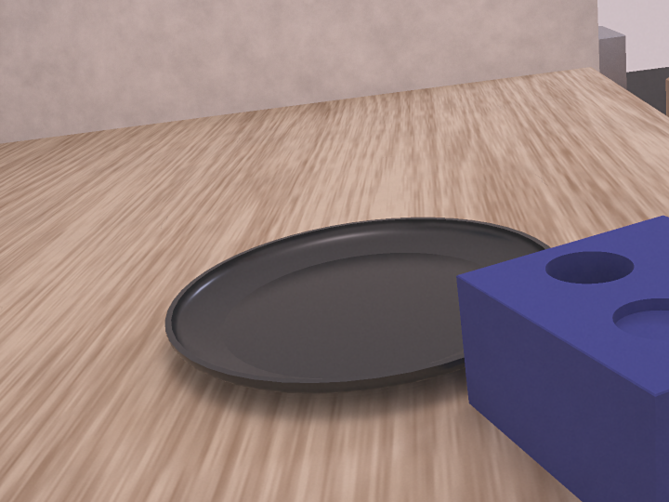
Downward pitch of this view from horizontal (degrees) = 20
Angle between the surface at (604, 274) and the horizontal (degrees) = 90
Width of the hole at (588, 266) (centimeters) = 3.6
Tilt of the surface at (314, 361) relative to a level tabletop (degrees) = 0
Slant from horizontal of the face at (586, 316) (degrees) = 0
